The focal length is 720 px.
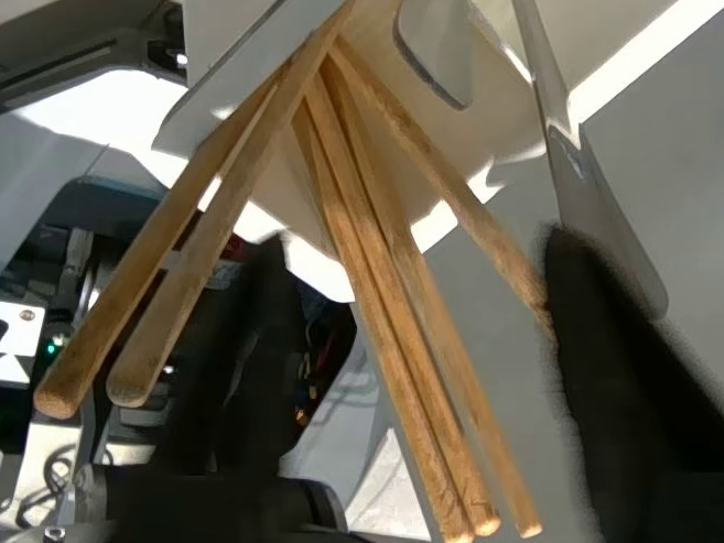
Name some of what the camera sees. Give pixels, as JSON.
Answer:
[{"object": "chopsticks", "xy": [378, 329]}]

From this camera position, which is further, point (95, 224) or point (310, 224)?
point (95, 224)

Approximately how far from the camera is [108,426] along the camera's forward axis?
2.280ft

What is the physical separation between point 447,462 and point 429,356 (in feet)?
0.09

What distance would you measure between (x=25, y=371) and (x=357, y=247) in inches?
22.92

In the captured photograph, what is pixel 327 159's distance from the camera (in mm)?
220

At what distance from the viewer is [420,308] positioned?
18.7 cm

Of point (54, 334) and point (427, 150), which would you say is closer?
point (427, 150)

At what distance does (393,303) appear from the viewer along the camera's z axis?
0.19 metres

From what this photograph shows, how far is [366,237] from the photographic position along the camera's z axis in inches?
7.95

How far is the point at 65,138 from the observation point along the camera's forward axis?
0.51 metres

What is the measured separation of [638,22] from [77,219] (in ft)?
1.57

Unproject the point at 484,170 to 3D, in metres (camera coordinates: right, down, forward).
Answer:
(0.033, -0.028, 0.198)

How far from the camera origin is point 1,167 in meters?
0.52

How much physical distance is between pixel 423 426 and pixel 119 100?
15.97 inches

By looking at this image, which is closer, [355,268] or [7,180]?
[355,268]

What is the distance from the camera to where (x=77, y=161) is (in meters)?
0.52

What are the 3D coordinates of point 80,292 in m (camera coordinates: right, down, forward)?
(-0.258, 0.020, 0.653)
